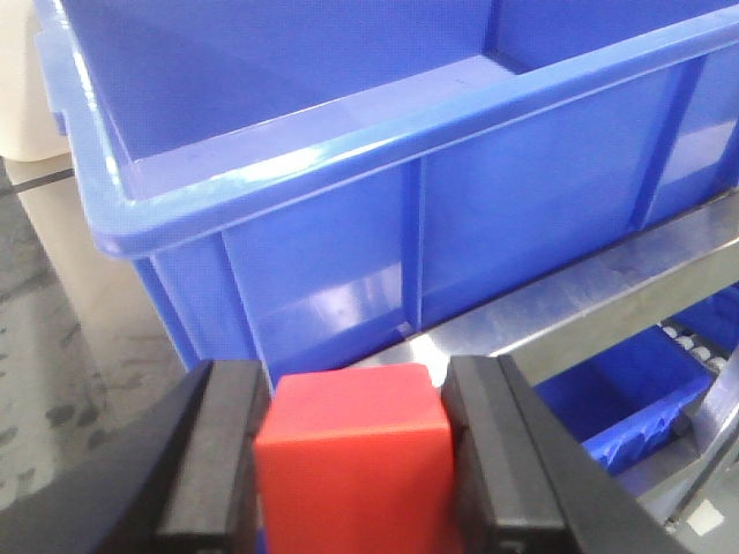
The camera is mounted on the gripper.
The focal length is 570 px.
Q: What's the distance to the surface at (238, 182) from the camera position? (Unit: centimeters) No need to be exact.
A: 24 cm, roughly.
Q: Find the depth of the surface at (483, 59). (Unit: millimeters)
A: Looks like 661 mm.
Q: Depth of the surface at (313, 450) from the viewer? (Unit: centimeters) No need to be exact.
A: Estimated at 10 cm.
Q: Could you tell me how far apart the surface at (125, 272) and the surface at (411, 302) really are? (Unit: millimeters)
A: Straight line: 232 mm.
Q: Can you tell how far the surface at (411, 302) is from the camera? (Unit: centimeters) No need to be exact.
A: 35 cm, roughly.
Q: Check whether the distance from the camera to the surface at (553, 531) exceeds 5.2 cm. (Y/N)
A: Y
